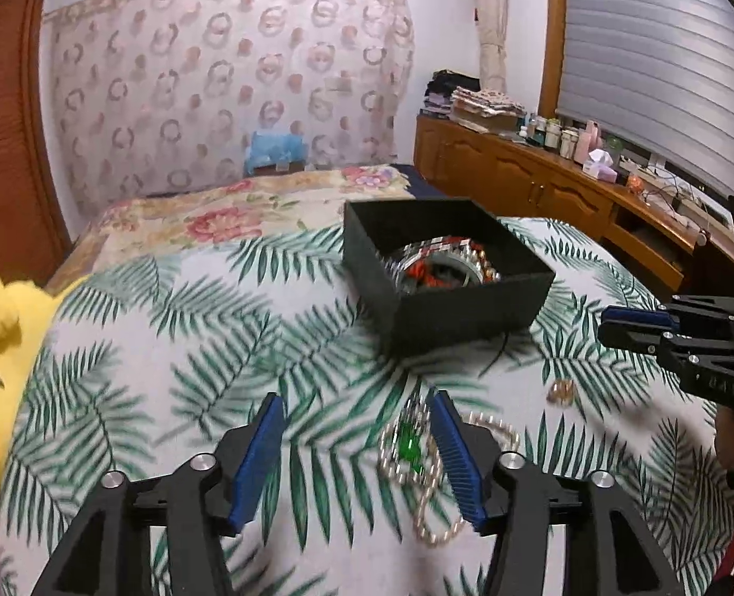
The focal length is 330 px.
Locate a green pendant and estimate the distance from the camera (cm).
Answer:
(412, 452), 15.8 cm

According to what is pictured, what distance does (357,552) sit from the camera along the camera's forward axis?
0.116 meters

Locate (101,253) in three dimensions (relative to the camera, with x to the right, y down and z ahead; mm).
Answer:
(-825, -156, 759)

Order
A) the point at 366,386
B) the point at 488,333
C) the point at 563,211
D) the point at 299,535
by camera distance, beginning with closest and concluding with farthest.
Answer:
the point at 299,535 → the point at 366,386 → the point at 488,333 → the point at 563,211

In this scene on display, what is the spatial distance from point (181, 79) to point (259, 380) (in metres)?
2.011

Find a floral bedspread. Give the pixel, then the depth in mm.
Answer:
(211,211), 1069 mm

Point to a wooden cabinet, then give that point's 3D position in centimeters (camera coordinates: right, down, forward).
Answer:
(544, 179), at (79.9, -54.4, 124.5)

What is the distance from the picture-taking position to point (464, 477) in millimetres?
77

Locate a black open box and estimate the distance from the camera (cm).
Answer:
(464, 301), 19.2 cm

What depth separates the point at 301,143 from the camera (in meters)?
1.834

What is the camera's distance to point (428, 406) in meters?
0.183

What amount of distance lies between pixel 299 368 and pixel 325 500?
8.7 centimetres

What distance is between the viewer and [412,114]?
2015 millimetres

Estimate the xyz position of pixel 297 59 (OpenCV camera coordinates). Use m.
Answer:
(-0.407, -1.450, 1.546)

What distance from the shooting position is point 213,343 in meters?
0.209

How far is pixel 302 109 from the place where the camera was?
1.760m

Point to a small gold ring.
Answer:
(561, 392)

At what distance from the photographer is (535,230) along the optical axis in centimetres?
39.6

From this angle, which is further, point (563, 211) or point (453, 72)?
point (453, 72)

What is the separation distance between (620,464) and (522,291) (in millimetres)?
143

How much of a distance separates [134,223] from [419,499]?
127.3 centimetres

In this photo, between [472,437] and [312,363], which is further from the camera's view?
[312,363]
